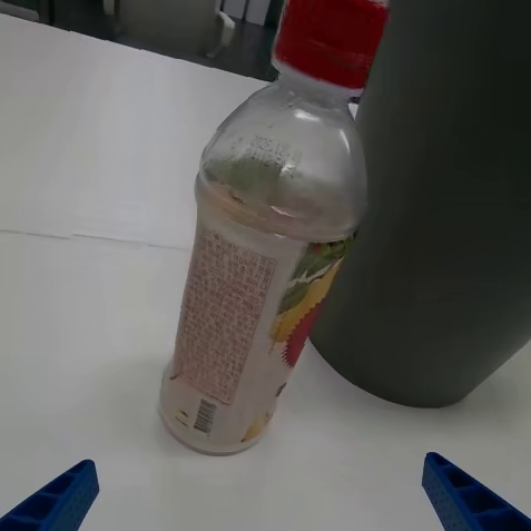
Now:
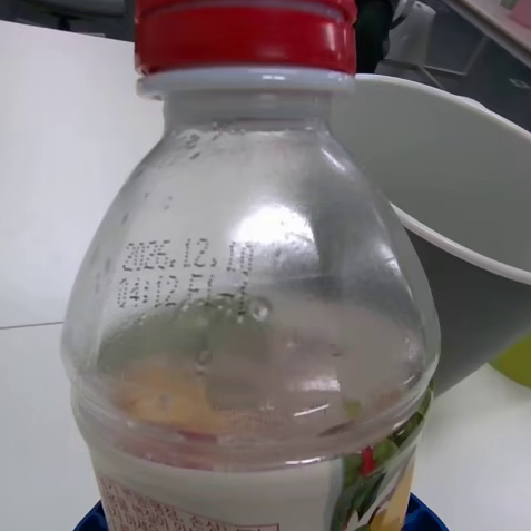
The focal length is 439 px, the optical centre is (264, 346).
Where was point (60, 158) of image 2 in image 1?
[136, 128]
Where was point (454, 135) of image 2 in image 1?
out of view
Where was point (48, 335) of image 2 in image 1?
[90, 246]
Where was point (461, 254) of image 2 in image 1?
out of view
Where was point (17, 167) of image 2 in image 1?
[95, 127]
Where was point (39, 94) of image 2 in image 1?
[128, 86]
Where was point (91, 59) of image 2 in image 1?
[180, 74]
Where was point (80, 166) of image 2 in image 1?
[153, 135]
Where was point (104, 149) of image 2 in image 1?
[178, 128]
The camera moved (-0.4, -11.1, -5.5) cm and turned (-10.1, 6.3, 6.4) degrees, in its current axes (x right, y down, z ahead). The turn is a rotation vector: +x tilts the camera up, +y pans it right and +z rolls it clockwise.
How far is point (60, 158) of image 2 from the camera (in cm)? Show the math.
Same point in image 1: (136, 128)
Lens distortion: small
With the camera's turn undone = (136, 128) rotated by (10.1, -6.3, -6.4) degrees = (31, 30)
Shift in y = 30 − 158 = -128 px
Pixels from centre = 30 − 346 = -316 px
Depth = (focal length × move down − pixels from centre × move ahead) / shift = (439 × (-11.1) − (-316) × (-5.5)) / (-128) = (-4872.9 − 1738) / (-128) = -6610.9 / (-128) = 51.6 cm
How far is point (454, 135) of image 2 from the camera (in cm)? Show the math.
Same point in image 1: out of view, so can't triangulate
Depth by eye ≈ 33.5 cm
